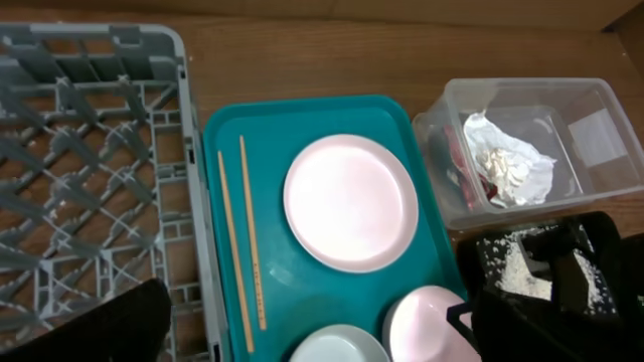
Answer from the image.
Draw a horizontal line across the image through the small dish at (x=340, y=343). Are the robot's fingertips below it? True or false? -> False.
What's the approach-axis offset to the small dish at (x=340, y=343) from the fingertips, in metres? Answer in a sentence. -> The gripper's remaining advance to be level with the small dish at (x=340, y=343) is 0.186 m.
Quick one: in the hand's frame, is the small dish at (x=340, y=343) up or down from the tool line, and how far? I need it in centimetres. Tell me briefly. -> Go 26.2 cm down.
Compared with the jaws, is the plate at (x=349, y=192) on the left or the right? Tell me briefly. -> The plate at (x=349, y=192) lies to the gripper's right.
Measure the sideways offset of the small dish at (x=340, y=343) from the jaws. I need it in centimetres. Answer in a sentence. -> The sideways correction needed to align the end effector with the small dish at (x=340, y=343) is 2.1 cm to the right.
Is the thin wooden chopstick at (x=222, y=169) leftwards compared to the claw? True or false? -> True
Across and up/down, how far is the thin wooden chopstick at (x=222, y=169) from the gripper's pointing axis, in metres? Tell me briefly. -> Shift 0.125 m to the left and 0.094 m down.
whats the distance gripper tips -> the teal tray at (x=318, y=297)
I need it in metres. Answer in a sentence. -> Right now, the teal tray at (x=318, y=297) is 0.320 m from the gripper tips.
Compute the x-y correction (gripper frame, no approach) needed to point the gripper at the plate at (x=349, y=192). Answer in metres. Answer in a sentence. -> Move the gripper 0.037 m to the right and 0.139 m down.
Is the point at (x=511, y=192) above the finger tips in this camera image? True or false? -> True.
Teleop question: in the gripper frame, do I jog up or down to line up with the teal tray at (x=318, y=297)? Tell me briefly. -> Go down.
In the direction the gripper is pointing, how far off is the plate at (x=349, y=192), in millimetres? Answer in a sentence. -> Ignoring sideways offset, the plate at (x=349, y=192) is ahead of the fingertips along the gripper's axis by 326 mm.
